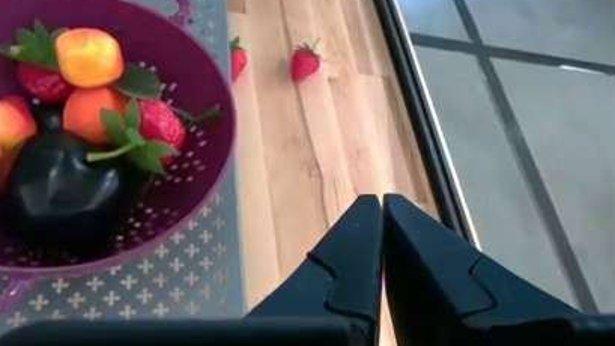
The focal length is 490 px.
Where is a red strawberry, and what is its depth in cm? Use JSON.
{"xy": [44, 84], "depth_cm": 24.6}
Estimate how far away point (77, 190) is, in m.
0.21
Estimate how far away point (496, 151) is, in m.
1.96
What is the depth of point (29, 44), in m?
0.24
